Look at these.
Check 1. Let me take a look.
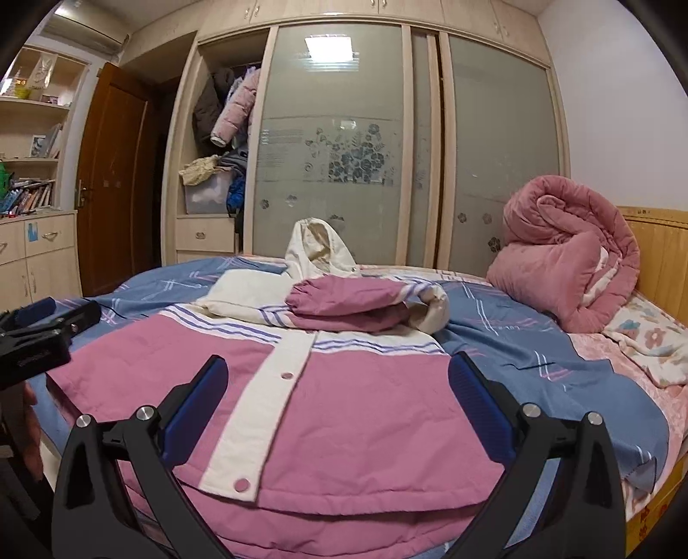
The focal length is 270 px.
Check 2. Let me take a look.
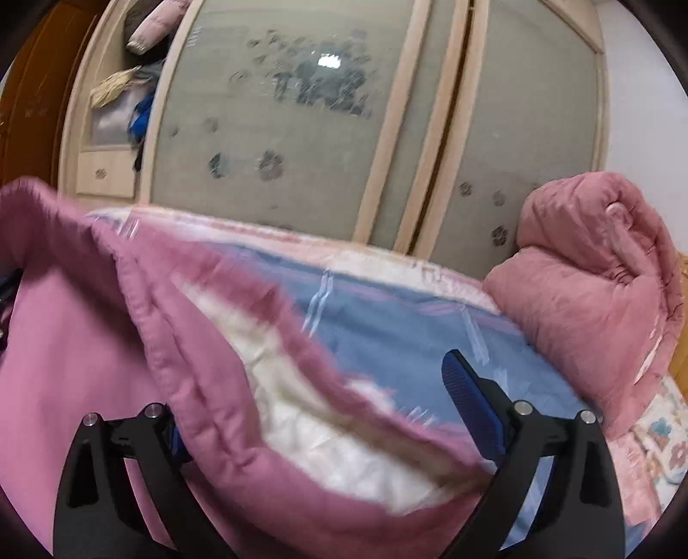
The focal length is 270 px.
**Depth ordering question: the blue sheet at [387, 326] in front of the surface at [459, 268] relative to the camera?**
yep

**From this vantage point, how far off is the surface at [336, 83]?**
Looks like 0.63 meters.

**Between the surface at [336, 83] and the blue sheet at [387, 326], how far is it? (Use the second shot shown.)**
About 0.70 meters apart.

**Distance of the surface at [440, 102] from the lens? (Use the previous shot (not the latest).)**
It's roughly 1.10 meters from the lens.

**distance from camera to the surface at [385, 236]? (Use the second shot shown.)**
Around 0.88 meters.

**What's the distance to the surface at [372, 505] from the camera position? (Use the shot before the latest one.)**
0.15 meters from the camera.

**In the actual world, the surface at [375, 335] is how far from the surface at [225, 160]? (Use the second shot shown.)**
Roughly 0.70 meters in a straight line.

